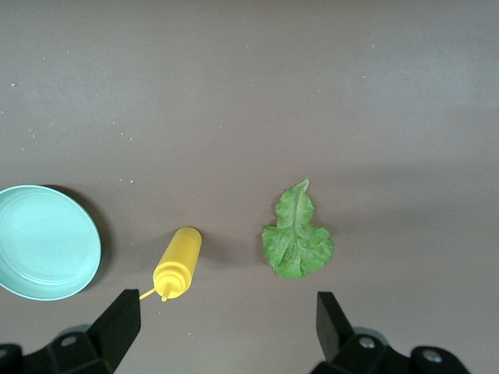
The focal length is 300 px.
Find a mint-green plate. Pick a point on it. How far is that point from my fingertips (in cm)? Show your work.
Where the fingertips would meet: pixel (231, 298), depth ~ 16.4 cm
Mint-green plate: pixel (49, 235), depth ~ 49.9 cm
Ahead = object depth - fingertip depth = 49.9 - 16.4 = 33.5 cm
Right of the fingertips ~ -32.6 cm
Down from the fingertips ~ 2.0 cm
Distance = sqrt(ahead**2 + right**2 + down**2) = sqrt(33.5**2 + (-32.6)**2 + 2.0**2) = 46.8 cm
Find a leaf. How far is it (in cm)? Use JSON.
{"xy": [299, 247], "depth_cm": 50.2}
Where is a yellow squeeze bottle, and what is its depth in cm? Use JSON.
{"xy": [172, 276], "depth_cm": 35.9}
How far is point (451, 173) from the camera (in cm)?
48.8
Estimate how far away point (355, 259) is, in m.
0.520
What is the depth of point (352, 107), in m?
0.465
